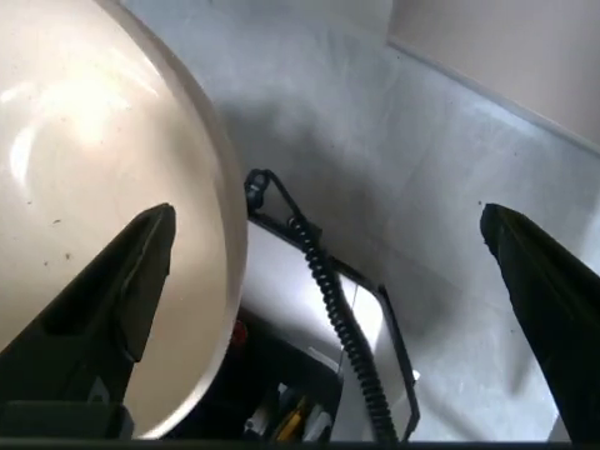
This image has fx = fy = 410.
Question: Find how much deeper the point at 336,216 is than the point at 374,301 in this image.
Answer: Approximately 23.6 centimeters

Question: What is the distance between the camera and the point at 504,310?
Answer: Approximately 64.4 centimeters

Question: What distance is the point at 488,339 from the camera at?
Answer: Approximately 64.9 centimeters

Question: What's the distance to the point at 411,336 from the camera position?
Answer: Approximately 66.7 centimeters

Question: Guess how far the point at 375,43 is from the lens.
Answer: Approximately 62.1 centimeters

Question: For the log: distance between the point at 375,43 and the point at 411,336?
Answer: Approximately 46.5 centimeters

